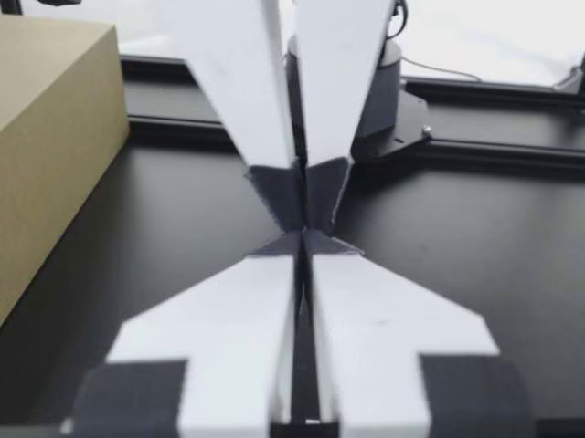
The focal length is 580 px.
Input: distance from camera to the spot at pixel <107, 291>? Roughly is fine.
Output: 44 cm
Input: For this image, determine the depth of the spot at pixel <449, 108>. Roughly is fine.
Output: 72 cm
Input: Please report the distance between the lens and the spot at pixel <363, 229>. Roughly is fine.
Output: 51 cm
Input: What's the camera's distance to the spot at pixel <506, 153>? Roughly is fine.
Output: 61 cm
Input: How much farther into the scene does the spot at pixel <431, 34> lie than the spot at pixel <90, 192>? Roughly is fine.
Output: 35 cm
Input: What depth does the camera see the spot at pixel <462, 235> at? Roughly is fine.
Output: 51 cm
